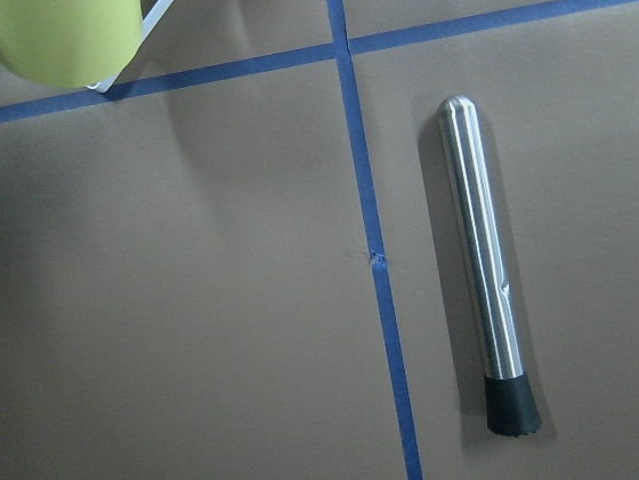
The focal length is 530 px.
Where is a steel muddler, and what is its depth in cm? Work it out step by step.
Location: (486, 261)
Opposite edges: (463, 97), (516, 436)
Apparent size = sqrt((516 - 463)**2 + (436 - 97)**2) = 343 px
Actual size ~ 20.6 cm
Depth = focal length * actual size / apparent size = 530 * 20.6 / 343 = 31.8 cm
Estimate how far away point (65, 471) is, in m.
0.356
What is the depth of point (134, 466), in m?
0.355
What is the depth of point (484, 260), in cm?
31.9
